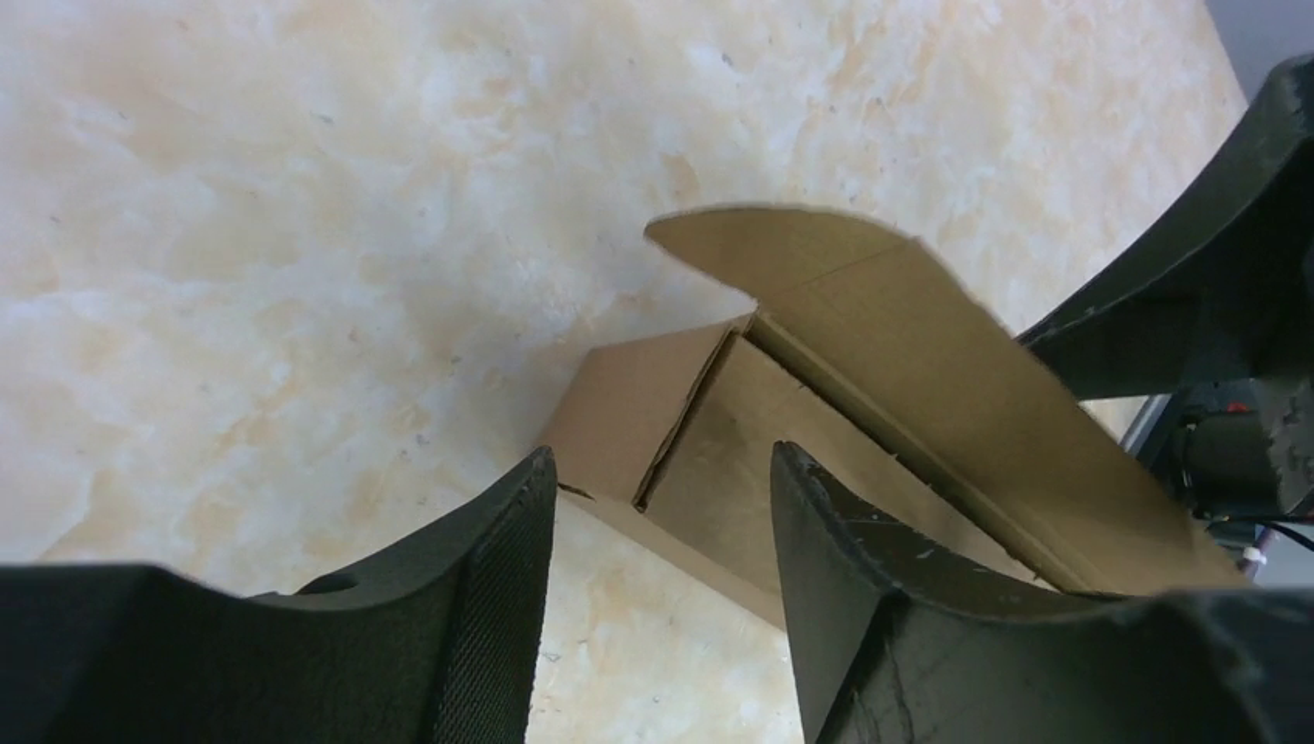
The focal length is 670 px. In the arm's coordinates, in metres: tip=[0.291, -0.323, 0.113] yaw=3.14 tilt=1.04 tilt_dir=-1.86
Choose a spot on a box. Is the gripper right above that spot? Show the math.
Box: at (868, 360)
Spot straight below the gripper: (665, 458)
Offset right in the image ≈ 0.044 m
Offset up in the image ≈ 0.022 m
Image right, in the arm's axes = (cos(yaw), sin(yaw)) = (cos(3.14), sin(3.14)) = (-1.000, 0.002)
Image up, in the arm's axes = (-sin(yaw), cos(yaw)) = (-0.002, -1.000)
Move = offset right · image right + offset up · image up = 0.044 · (-1.000, 0.002) + 0.022 · (-0.002, -1.000) = (-0.044, -0.022) m
Target = tip + move = (0.291, -0.323) + (-0.044, -0.022) = (0.247, -0.345) m
Distance to move = √((-0.044)² + (-0.022)²) = 0.049 m
Lined up (within 0.02 m)? 0.049 ≥ 0.02, so no
